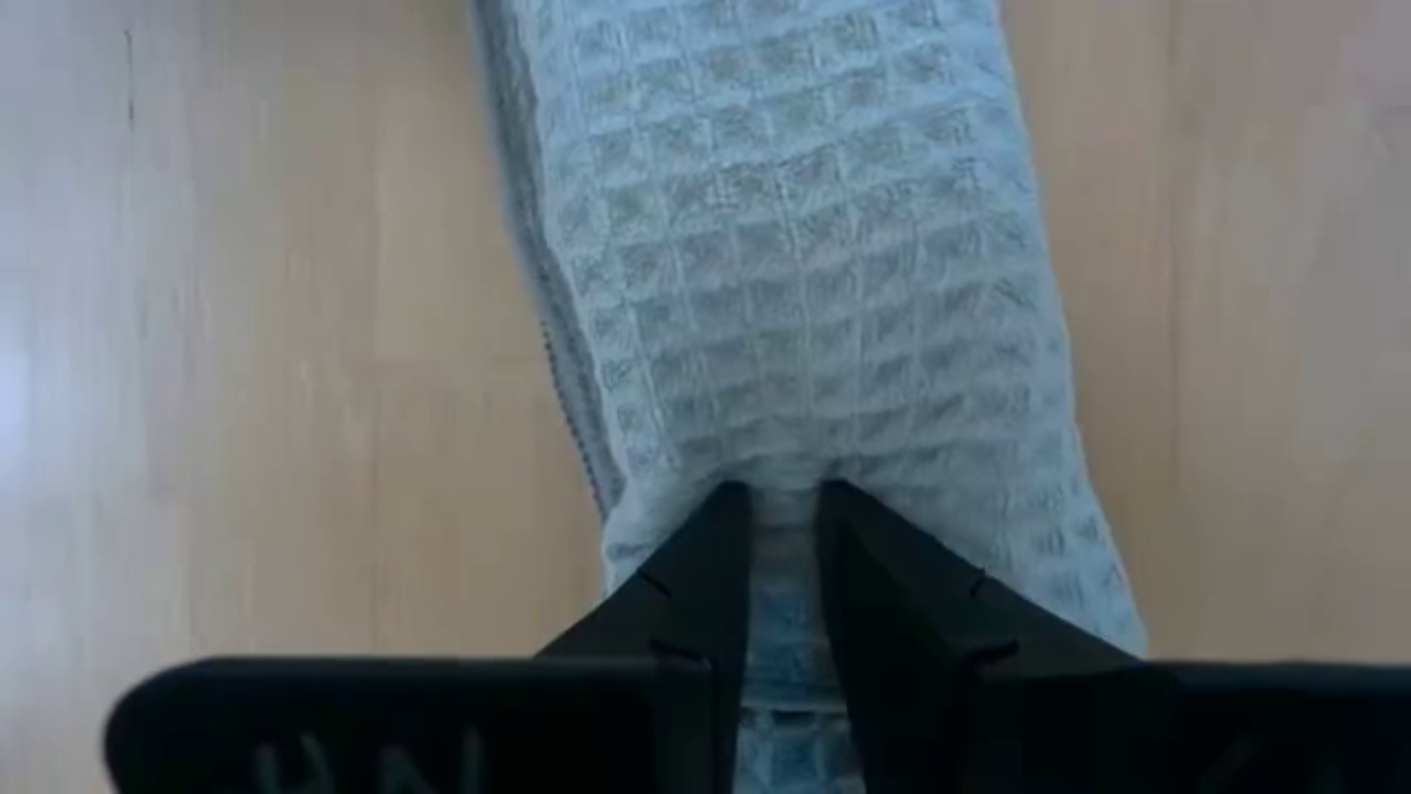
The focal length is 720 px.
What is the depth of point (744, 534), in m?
0.09
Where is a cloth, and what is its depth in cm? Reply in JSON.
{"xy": [777, 217], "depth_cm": 9.6}
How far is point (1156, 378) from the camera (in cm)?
9.6
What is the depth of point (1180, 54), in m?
0.10
